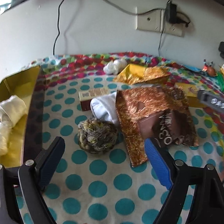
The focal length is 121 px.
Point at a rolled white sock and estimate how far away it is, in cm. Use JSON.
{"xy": [104, 108], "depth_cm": 18.6}
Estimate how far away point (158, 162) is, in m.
0.079
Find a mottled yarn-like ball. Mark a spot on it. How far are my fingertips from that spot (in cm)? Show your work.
Where the fingertips would meet: at (104, 135), depth: about 13.1 cm
Mottled yarn-like ball: at (97, 135), depth: about 14.1 cm
Ahead = object depth - fingertip depth = 14.1 - 13.1 = 1.0 cm
Right of the fingertips: about -0.8 cm
Down from the fingertips: about 0.3 cm
Straight-line distance = sqrt(ahead^2 + right^2 + down^2) = sqrt(1.0^2 + (-0.8)^2 + 0.3^2) = 1.3 cm
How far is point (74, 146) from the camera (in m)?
0.182
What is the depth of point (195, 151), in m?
0.149
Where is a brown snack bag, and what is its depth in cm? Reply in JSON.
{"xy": [155, 118], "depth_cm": 15.3}
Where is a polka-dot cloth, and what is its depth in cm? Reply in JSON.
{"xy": [106, 184], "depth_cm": 13.4}
